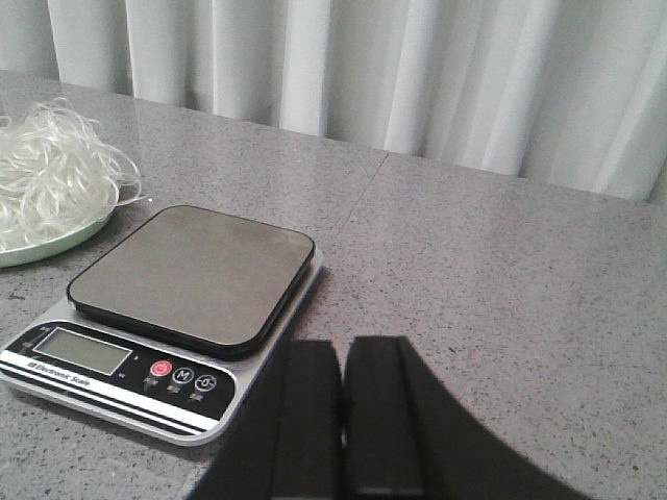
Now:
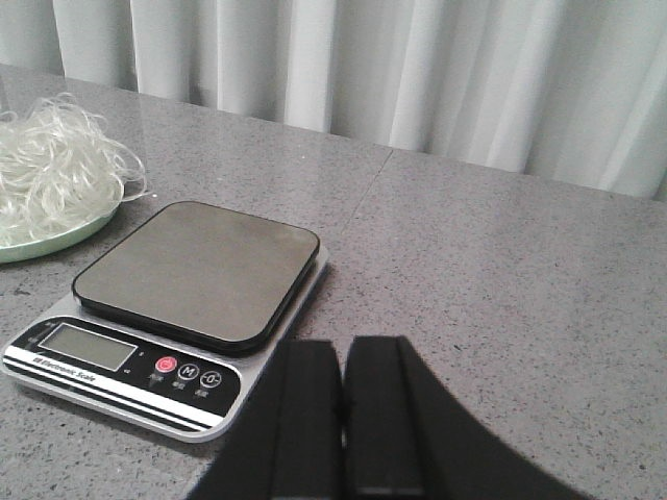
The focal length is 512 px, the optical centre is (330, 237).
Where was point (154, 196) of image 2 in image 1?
[150, 200]
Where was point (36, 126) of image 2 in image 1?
[31, 131]
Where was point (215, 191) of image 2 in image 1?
[210, 195]
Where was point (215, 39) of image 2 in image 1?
[210, 43]
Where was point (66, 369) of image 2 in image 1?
[60, 373]
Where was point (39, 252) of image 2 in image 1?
[33, 257]
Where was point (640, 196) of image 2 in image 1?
[634, 198]
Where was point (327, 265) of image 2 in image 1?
[322, 268]
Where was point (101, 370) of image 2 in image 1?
[96, 374]
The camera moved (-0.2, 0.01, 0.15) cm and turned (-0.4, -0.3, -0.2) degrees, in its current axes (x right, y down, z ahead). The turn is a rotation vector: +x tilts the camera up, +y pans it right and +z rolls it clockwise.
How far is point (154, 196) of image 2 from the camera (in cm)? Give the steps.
In image 1: (150, 200)
Lens distortion: small
Corrected for the turn = (150, 200) rotated by (0.4, 0.3, 0.2) degrees = (153, 196)
Parallax in x = 153 − 154 = -1 px, too small to triangulate
Depth by eye ≈ 51.6 cm
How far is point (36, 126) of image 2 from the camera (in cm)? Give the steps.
In image 1: (31, 131)
Lens distortion: small
Corrected for the turn = (31, 131) rotated by (0.4, 0.3, 0.2) degrees = (35, 127)
Parallax in x = 35 − 36 = -1 px, too small to triangulate
Depth by eye ≈ 43.4 cm
